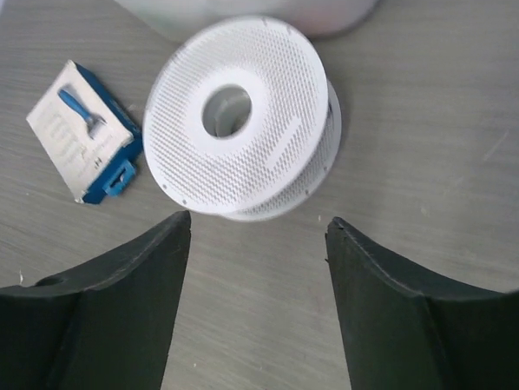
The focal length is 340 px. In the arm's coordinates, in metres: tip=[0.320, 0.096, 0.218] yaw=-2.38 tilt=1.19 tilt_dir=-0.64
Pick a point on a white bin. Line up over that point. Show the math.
White bin: pixel (178, 3)
Spot straight below the gripper: (340, 253)
Error right in the image ≈ -0.124 m
Error up in the image ≈ 0.234 m
Image right, in the arm's axes = (cos(yaw), sin(yaw)) = (cos(-2.38), sin(-2.38)) = (-0.724, -0.690)
Image up, in the arm's axes = (-sin(yaw), cos(yaw)) = (0.690, -0.724)
Move = error right * image right + error up * image up = -0.124 * (-0.724, -0.690) + 0.234 * (0.690, -0.724) = (0.251, -0.084) m
New position = tip + move = (0.320, 0.096) + (0.251, -0.084) = (0.571, 0.012) m
Length of the move = sqrt(0.251^2 + (-0.084)^2) = 0.265 m
Lined up before moving (within 0.02 m)? 0.265 >= 0.02, so no
